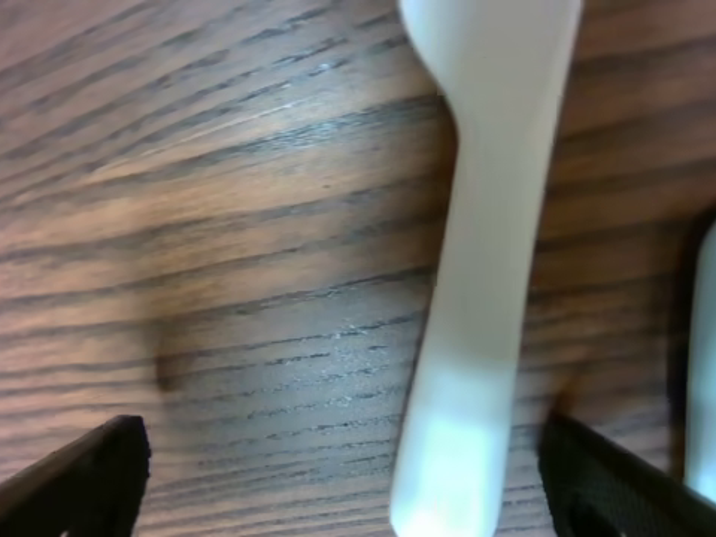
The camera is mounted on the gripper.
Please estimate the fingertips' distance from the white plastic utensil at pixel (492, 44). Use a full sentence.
The distance from the fingertips to the white plastic utensil at pixel (492, 44) is 7.5 cm.
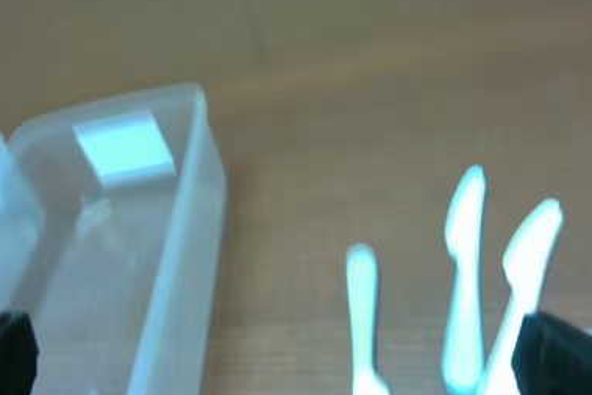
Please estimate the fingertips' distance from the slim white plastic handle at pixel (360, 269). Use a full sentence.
The distance from the fingertips to the slim white plastic handle at pixel (360, 269) is 28.8 cm.
